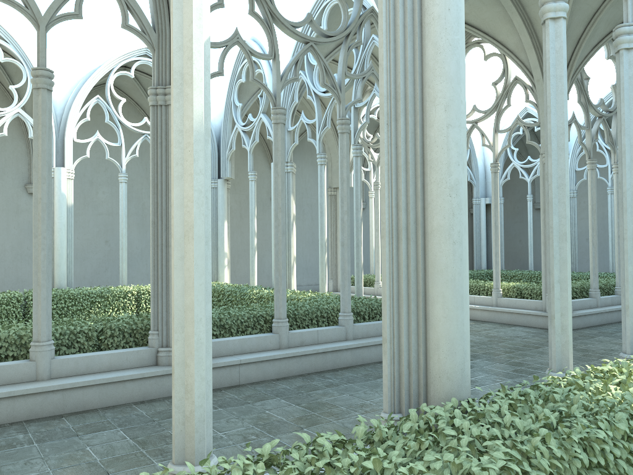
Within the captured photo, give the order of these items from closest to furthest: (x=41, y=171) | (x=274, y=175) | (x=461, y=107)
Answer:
(x=461, y=107)
(x=41, y=171)
(x=274, y=175)

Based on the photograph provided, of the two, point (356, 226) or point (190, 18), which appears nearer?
point (190, 18)

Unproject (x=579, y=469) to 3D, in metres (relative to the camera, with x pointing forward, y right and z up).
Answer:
(2.81, 1.35, -1.19)

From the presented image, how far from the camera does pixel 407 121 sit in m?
3.56

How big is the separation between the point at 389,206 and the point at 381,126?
53cm

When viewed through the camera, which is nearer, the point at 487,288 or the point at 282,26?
the point at 282,26

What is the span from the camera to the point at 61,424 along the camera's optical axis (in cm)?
592

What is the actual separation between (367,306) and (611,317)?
7252 millimetres

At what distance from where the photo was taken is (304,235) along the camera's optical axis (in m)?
23.9

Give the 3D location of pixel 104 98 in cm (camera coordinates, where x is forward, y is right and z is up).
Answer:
(1924, -743, 487)

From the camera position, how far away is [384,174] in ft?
11.7

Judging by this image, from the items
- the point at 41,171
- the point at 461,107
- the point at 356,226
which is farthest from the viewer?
the point at 356,226

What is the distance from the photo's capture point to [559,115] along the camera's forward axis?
4676 mm

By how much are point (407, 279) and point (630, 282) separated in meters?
3.11

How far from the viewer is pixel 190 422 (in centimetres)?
271

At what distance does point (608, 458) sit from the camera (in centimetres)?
293

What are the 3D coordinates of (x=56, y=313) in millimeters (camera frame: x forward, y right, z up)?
(13477, -6390, -1862)

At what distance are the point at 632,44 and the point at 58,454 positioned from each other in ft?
22.1

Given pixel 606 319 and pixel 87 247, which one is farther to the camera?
pixel 87 247

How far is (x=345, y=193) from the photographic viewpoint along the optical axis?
917 cm

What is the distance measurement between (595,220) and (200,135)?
13.3 m

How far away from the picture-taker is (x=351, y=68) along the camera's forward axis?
16721 millimetres

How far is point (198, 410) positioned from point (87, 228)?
17.7 metres
